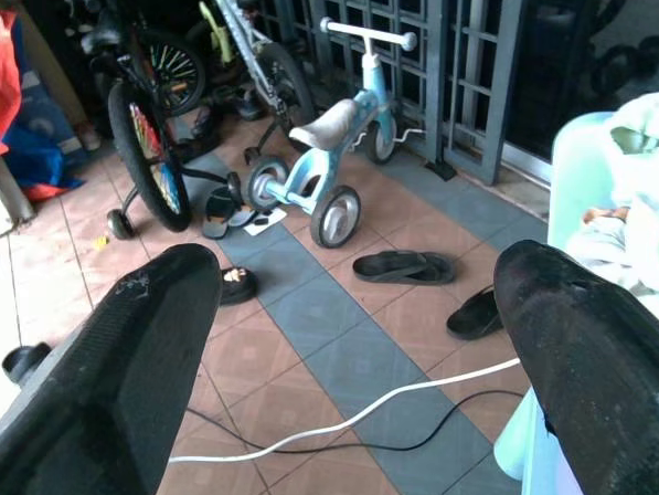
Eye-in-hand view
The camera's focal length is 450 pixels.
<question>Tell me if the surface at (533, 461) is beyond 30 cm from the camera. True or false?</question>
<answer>True.</answer>
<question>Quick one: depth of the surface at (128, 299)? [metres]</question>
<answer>0.070</answer>
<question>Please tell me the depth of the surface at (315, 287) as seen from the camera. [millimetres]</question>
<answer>1174</answer>
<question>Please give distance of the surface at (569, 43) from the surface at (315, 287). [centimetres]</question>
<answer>84.7</answer>
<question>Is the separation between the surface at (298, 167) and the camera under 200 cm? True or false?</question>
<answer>True.</answer>
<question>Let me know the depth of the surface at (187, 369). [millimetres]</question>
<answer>83</answer>
